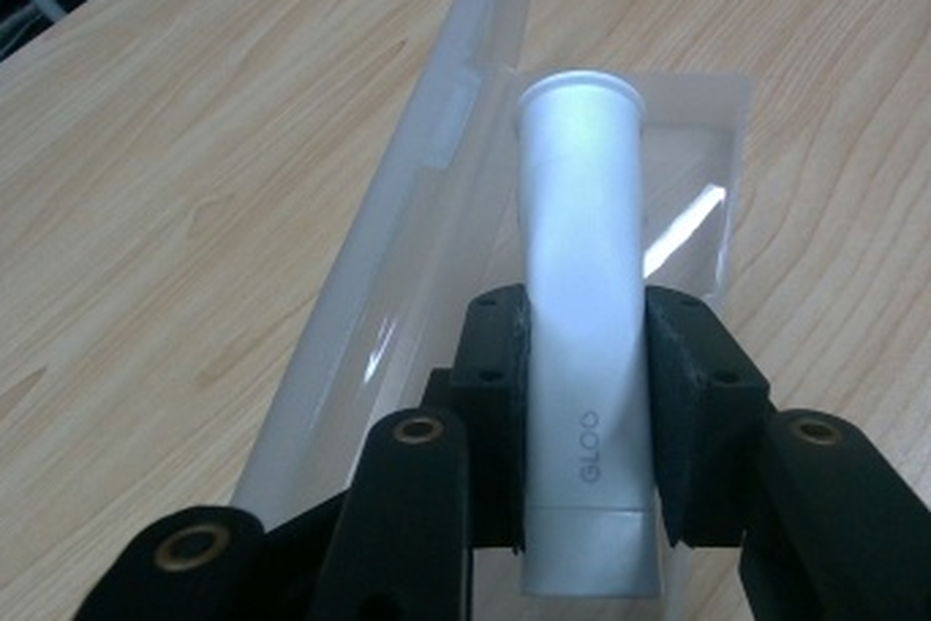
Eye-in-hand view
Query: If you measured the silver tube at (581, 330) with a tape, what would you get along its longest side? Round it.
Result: around 0.09 m
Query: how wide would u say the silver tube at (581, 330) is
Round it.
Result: around 0.02 m
